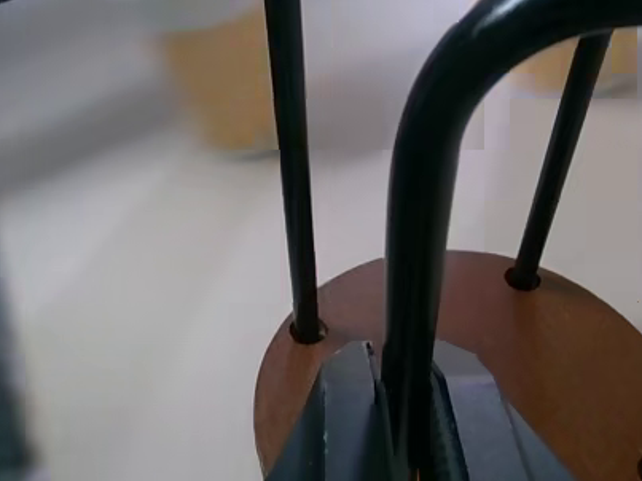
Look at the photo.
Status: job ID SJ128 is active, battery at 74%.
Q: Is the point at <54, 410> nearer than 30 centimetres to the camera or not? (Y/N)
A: Y
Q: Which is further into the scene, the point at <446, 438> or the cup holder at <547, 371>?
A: The cup holder at <547, 371>
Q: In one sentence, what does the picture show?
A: The picture shows a close-up of a gripper at a curved black rod, with a round brown base and more black rods behind it.
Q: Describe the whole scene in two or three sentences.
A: A dark gripper is closed around a thick, curved black rod in front of a round reddish-brown base. Two thinner black rods rise from holes in the base. Behind it is a pale, blurry surface with out-of-focus yellowish shapes near the top.
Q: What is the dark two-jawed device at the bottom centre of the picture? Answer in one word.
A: Gripper
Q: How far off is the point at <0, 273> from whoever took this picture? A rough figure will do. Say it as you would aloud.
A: Twenty-eight centimetres
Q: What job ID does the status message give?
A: The job ID is SJ128.
